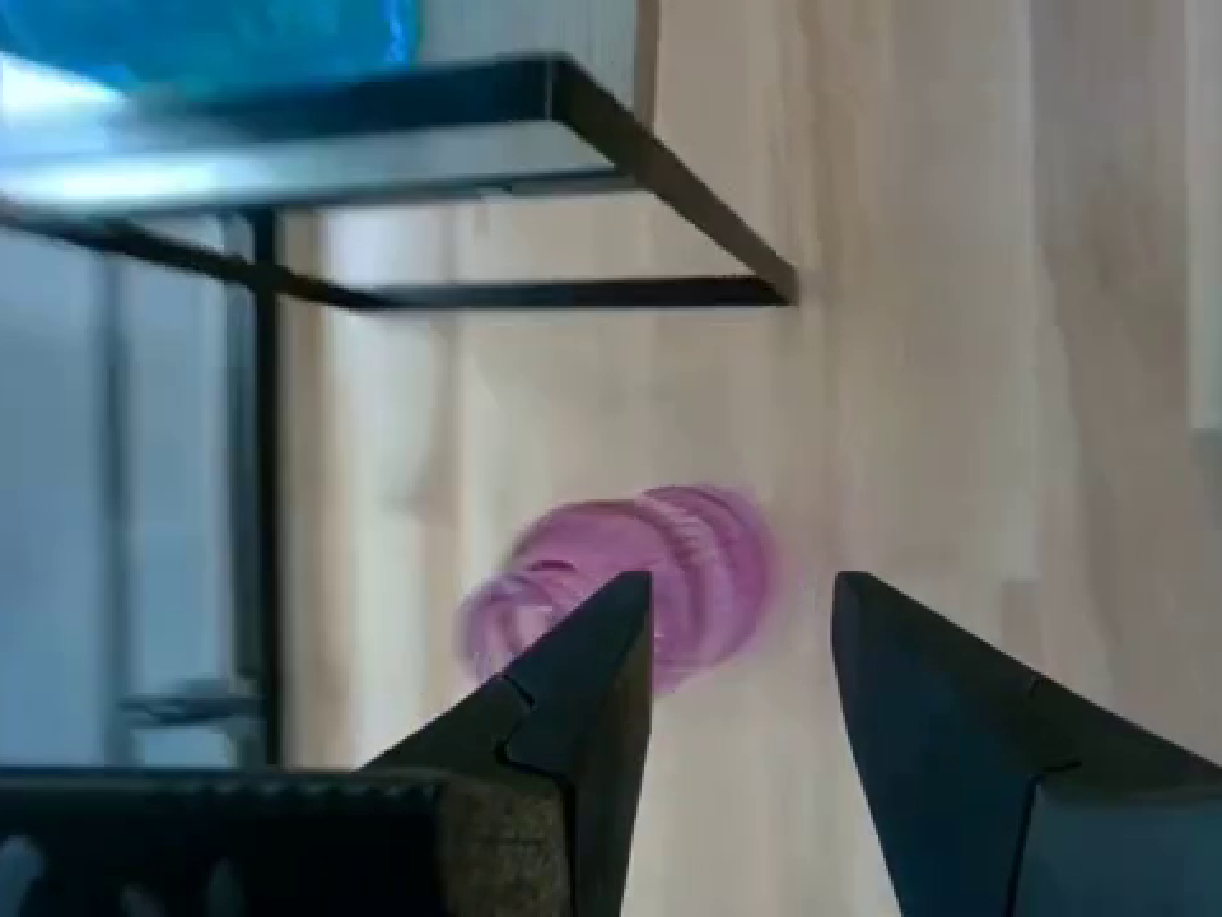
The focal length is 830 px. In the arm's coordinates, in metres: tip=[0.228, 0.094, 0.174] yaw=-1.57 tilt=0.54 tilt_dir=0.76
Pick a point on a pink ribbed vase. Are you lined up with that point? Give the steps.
Pink ribbed vase: pixel (688, 533)
Where the gripper would land: (920, 539)
Offset right in the image ≈ -0.057 m
Offset up in the image ≈ 0.004 m
Image right, in the arm's axes = (cos(yaw), sin(yaw)) = (cos(-1.57), sin(-1.57)) = (0.001, -1.000)
Image up, in the arm's axes = (-sin(yaw), cos(yaw)) = (1.000, 0.001)
Move = offset right × image right + offset up × image up = -0.057 × (0.001, -1.000) + 0.004 × (1.000, 0.001) = (0.004, 0.057) m
Goal = tip + move = (0.228, 0.094) + (0.004, 0.057) = (0.232, 0.151) m
Length of the move = √(0.004² + 0.057²) = 0.057 m
Lined up (within 0.02 m)? 0.057 ≥ 0.02, so no
